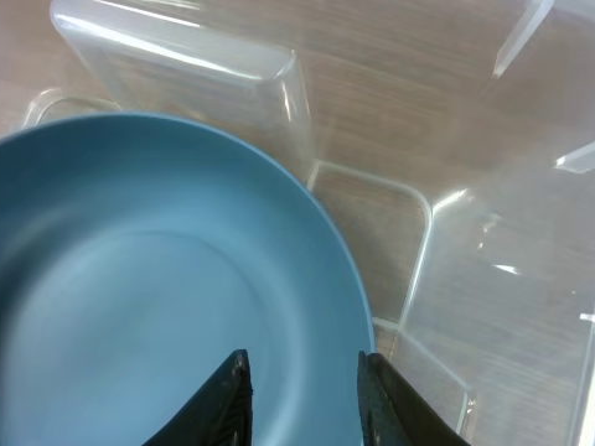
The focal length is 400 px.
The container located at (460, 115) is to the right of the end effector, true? yes
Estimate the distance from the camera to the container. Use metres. 0.236 meters
